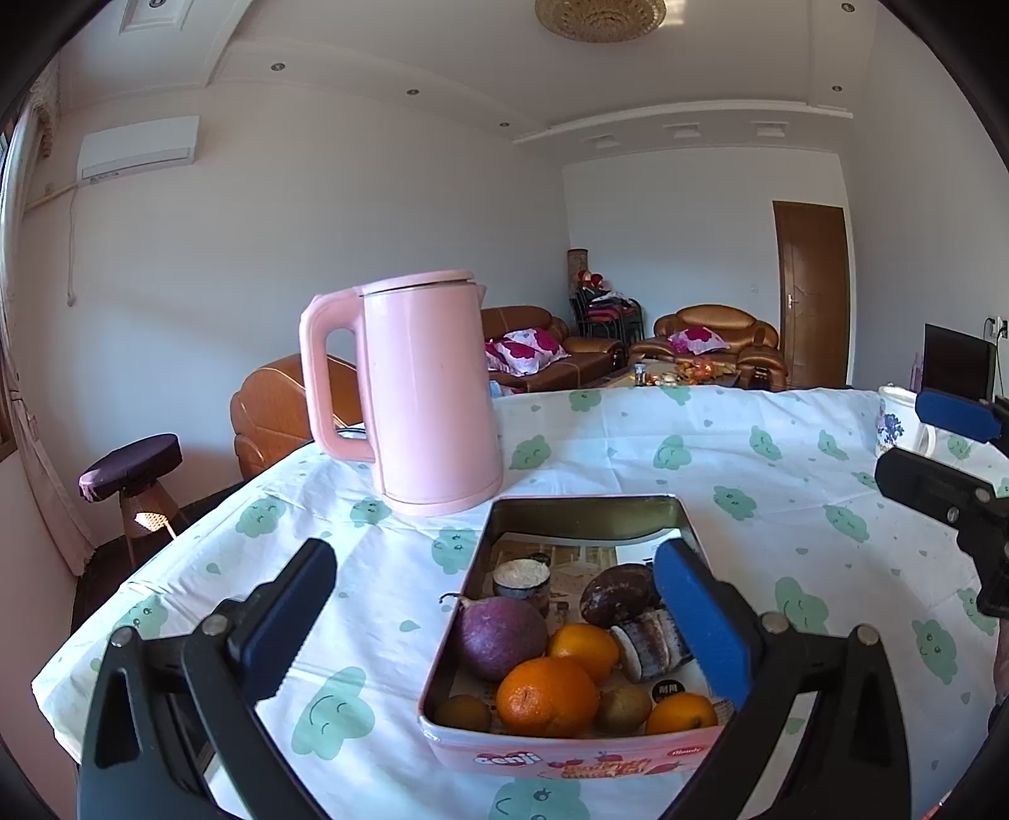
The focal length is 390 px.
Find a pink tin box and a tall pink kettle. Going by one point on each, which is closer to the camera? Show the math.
Pink tin box: at (590, 533), depth ≈ 30.1 cm
Tall pink kettle: at (432, 445), depth ≈ 35.9 cm
Comparison: 30.1 < 35.9
Closer: pink tin box
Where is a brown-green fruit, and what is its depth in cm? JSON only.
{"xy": [464, 710], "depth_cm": 14.8}
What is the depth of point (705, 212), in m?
3.322
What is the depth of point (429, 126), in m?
2.589
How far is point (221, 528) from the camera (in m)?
0.297
